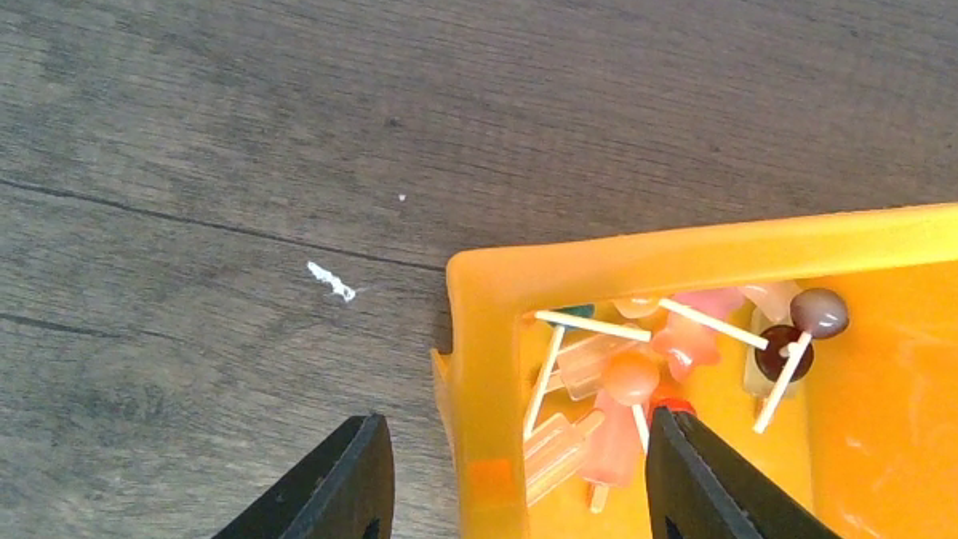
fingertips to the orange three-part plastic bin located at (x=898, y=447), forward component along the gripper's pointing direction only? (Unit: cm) about 4.8 cm
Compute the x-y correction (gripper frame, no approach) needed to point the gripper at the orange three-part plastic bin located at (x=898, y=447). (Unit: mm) right: 97 mm; down: 48 mm
